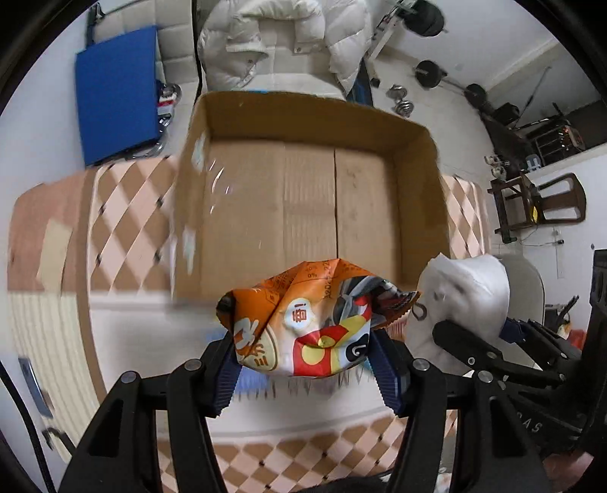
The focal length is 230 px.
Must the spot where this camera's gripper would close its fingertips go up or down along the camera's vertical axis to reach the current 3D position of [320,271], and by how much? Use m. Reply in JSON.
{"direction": "up", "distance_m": 0.029}

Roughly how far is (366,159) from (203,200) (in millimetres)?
274

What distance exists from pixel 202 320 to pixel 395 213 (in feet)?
1.155

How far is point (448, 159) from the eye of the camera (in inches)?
55.12

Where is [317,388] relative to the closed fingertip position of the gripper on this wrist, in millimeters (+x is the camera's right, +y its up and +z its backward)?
(21, -175, -200)

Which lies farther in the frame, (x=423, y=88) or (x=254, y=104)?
(x=423, y=88)

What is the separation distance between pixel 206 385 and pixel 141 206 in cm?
33.5

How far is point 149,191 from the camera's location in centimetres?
29.4

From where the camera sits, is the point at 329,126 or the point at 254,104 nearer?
the point at 254,104

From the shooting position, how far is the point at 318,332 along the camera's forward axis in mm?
91

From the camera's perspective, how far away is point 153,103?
47.9cm

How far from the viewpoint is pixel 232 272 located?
0.312 metres

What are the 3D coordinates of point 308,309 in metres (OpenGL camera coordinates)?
(0.001, -0.021, -0.093)

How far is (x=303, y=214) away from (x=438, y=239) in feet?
0.670

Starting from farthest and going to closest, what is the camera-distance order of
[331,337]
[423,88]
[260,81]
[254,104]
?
[423,88]
[260,81]
[254,104]
[331,337]

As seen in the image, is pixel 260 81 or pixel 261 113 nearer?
pixel 261 113

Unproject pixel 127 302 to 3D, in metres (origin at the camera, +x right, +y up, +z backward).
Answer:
(-0.269, -0.067, -0.273)

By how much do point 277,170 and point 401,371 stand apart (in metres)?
0.323

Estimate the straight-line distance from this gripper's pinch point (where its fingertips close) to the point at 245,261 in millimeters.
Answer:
207

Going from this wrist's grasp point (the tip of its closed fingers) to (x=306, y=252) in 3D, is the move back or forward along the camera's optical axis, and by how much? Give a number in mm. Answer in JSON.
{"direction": "forward", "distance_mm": 210}

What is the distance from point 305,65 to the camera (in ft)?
2.148

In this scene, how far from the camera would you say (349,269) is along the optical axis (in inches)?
4.01

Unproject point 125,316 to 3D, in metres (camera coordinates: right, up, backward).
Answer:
(-0.276, -0.089, -0.270)

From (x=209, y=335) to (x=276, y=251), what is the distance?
0.158 m

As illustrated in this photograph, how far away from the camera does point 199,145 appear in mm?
253

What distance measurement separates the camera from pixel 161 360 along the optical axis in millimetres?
279

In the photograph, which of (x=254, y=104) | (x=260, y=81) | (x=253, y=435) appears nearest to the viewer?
(x=254, y=104)
